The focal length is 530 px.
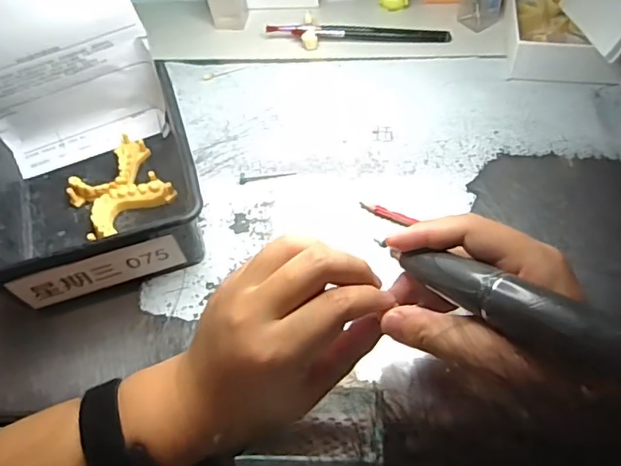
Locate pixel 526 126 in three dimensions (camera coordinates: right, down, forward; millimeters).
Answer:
(196, -96, 474)

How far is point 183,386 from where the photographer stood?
30.1cm

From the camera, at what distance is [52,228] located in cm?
45.5

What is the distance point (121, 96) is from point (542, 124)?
37.5 centimetres

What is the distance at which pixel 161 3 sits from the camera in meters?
0.62

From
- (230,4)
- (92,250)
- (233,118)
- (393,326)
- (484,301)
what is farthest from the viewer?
(230,4)

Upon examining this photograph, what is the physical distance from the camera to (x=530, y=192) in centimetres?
43.2

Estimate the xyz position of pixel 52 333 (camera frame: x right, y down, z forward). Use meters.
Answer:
(-0.188, 0.074, 0.403)

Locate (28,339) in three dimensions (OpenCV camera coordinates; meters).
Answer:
(-0.205, 0.079, 0.403)

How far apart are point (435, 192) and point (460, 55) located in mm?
194

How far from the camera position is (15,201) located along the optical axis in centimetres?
46.0

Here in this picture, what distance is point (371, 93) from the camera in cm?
51.6

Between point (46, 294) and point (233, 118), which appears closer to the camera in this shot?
point (46, 294)

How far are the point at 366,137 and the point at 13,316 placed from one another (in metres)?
0.32

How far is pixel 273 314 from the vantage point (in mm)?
261

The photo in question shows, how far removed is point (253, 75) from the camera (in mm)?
552

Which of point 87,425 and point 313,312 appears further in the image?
point 87,425

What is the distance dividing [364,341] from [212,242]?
7.10 inches

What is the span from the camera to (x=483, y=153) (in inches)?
18.08

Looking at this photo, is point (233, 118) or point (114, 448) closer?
point (114, 448)

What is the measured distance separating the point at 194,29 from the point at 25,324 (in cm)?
35.8

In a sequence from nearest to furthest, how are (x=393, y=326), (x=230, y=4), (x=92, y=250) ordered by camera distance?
1. (x=393, y=326)
2. (x=92, y=250)
3. (x=230, y=4)

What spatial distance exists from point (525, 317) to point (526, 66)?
339 millimetres
